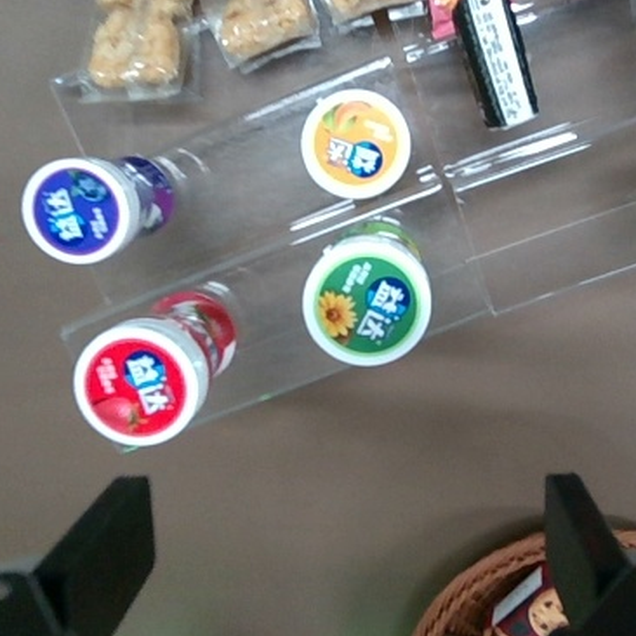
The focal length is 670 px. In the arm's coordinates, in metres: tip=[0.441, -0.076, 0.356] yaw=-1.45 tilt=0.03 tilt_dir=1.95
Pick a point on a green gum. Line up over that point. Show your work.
Green gum: at (371, 296)
Spot straight below the gripper: (384, 333)
Offset right in the image ≈ -0.006 m
Offset up in the image ≈ 0.017 m
Image right, in the arm's axes = (cos(yaw), sin(yaw)) = (cos(-1.45), sin(-1.45)) = (0.121, -0.993)
Image up, in the arm's axes = (-sin(yaw), cos(yaw)) = (0.993, 0.121)
Move = offset right × image right + offset up × image up = -0.006 × (0.121, -0.993) + 0.017 × (0.993, 0.121) = (0.016, 0.008) m
New position = tip + move = (0.441, -0.076) + (0.016, 0.008) = (0.457, -0.068) m
Length of the move = √(0.016² + 0.008²) = 0.018 m
Already lined up (within 0.02 m)? 0.018 < 0.02, so yes
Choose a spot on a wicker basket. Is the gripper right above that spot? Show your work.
Wicker basket: at (530, 598)
Spot straight below the gripper: (384, 333)
Offset right in the image ≈ 0.093 m
Offset up in the image ≈ -0.242 m
Image right, in the arm's axes = (cos(yaw), sin(yaw)) = (cos(-1.45), sin(-1.45)) = (0.121, -0.993)
Image up, in the arm's axes = (-sin(yaw), cos(yaw)) = (0.993, 0.121)
Move = offset right × image right + offset up × image up = 0.093 × (0.121, -0.993) + (-0.242) × (0.993, 0.121) = (-0.229, -0.122) m
New position = tip + move = (0.441, -0.076) + (-0.229, -0.122) = (0.212, -0.198) m
Length of the move = √((-0.229)² + (-0.122)²) = 0.259 m
Lined up (within 0.02 m)? 0.259 ≥ 0.02, so no
